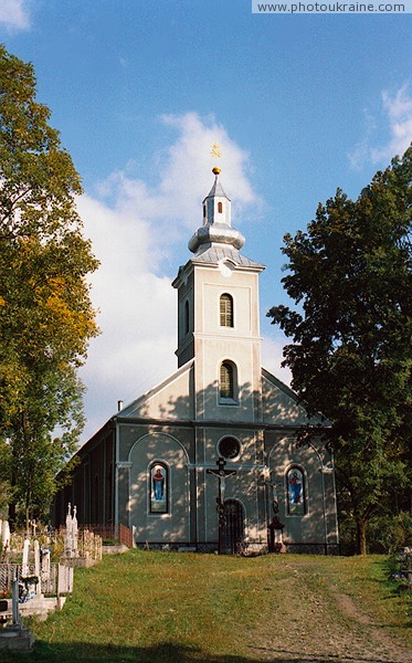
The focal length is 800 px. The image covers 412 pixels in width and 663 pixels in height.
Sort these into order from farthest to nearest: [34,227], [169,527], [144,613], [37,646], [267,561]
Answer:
[169,527]
[267,561]
[34,227]
[144,613]
[37,646]

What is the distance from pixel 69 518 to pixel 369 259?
13.3 metres

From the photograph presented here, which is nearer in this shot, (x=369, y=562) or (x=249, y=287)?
(x=369, y=562)

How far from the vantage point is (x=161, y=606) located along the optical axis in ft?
54.4

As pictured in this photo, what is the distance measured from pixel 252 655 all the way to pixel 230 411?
24945 millimetres

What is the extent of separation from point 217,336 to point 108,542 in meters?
12.0

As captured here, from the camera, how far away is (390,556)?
2539 cm

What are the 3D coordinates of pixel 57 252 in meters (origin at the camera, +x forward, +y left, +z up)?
(22.47, 4.17, 2.23)

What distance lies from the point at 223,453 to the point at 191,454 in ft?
4.98

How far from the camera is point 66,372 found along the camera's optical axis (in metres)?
35.4

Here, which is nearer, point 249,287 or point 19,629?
point 19,629

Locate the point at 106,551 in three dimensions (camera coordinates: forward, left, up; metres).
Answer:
(27.78, 3.46, -7.68)

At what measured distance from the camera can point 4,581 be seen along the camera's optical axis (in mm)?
15602

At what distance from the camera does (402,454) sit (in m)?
31.5

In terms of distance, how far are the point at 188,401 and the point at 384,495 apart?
10.5 m

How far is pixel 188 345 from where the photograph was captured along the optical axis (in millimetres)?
39250

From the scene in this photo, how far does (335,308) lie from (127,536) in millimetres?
12711

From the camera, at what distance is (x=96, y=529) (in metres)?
34.7

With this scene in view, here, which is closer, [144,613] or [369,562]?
[144,613]

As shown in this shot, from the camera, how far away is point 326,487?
3769 cm

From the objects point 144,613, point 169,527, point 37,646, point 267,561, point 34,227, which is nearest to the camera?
point 37,646

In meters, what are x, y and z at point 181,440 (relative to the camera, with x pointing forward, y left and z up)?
(36.44, 1.11, -4.97)

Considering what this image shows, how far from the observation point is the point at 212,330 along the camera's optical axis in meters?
38.4
